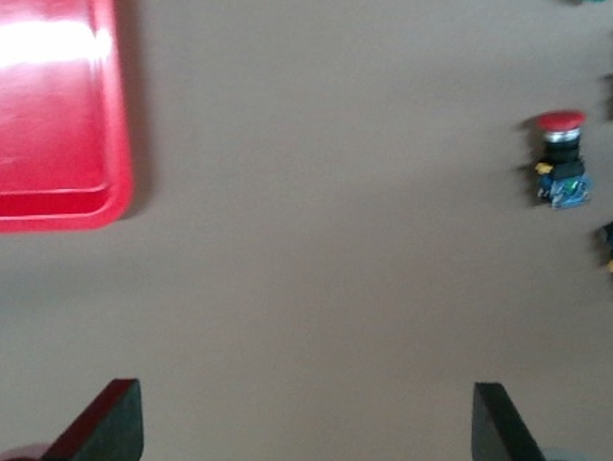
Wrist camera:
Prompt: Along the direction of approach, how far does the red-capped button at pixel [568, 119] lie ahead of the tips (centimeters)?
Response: 30.7 cm

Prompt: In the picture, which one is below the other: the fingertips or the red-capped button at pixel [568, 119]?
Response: The fingertips

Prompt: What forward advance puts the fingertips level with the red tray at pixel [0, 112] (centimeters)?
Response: 27.8 cm

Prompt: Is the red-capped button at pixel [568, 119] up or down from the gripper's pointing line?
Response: Up

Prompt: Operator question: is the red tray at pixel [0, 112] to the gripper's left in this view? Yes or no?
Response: Yes

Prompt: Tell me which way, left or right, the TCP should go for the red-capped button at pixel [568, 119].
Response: Right

